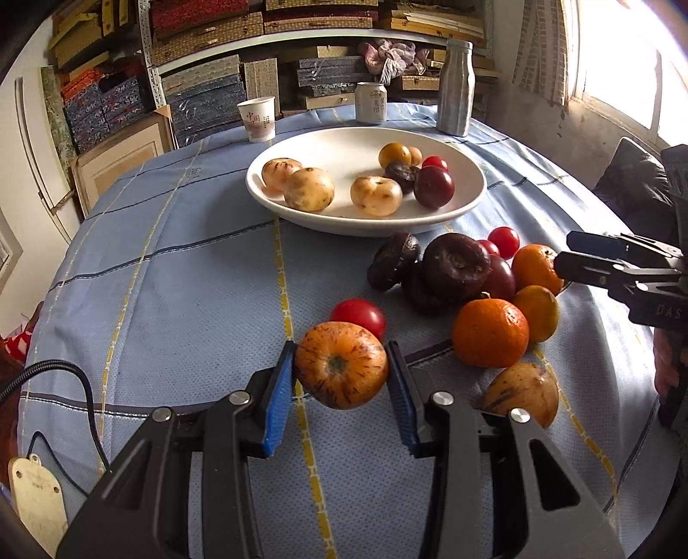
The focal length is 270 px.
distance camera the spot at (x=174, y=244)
It's roughly 23.7 cm from the lens.

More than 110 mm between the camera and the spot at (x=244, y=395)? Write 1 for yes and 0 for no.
0

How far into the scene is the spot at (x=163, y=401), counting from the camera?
13.1 cm from the camera.

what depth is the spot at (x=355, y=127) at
The camera is 34.4 cm from the spot at (x=355, y=127).

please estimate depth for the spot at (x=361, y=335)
It's 10.9 cm away.

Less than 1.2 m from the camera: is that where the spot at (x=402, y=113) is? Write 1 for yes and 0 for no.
1

